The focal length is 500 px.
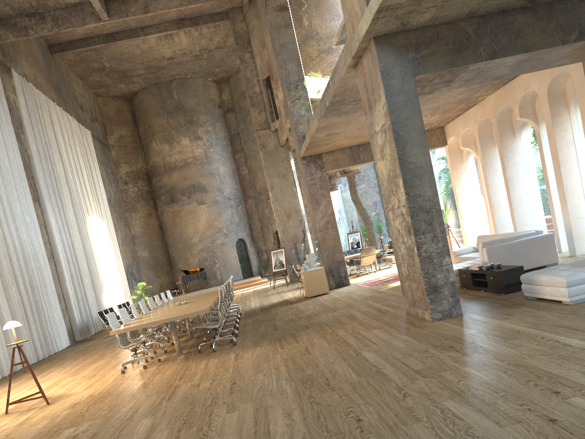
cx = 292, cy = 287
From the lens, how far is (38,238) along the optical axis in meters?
14.4

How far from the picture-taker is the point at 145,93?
27.0m

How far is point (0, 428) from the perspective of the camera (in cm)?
639

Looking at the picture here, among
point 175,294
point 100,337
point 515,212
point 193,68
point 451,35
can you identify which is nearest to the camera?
point 451,35

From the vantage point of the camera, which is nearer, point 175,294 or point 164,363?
point 164,363

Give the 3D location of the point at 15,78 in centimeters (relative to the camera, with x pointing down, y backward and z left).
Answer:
(-642, -1544, 853)

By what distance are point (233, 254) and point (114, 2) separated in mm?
15114

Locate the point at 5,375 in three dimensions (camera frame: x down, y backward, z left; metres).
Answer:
(1.92, -10.90, 6.23)

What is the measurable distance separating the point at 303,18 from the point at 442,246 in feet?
43.4

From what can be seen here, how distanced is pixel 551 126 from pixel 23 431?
10.3 metres

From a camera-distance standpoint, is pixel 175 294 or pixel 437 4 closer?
pixel 437 4

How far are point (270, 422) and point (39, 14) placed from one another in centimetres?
1476

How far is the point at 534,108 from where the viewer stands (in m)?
10.8

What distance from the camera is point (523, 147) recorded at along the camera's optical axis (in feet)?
104

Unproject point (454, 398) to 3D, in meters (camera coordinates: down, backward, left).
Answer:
(0.86, -3.86, -1.25)

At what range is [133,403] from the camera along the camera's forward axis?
6083 millimetres

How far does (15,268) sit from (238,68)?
62.4 ft

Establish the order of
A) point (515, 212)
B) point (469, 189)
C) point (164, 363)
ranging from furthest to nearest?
point (469, 189) → point (515, 212) → point (164, 363)

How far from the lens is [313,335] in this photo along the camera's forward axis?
7.92m

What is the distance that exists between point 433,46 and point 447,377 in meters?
4.59

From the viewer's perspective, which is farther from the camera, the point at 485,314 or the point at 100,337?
the point at 100,337

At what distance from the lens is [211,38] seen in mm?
22897

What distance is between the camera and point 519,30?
6729mm
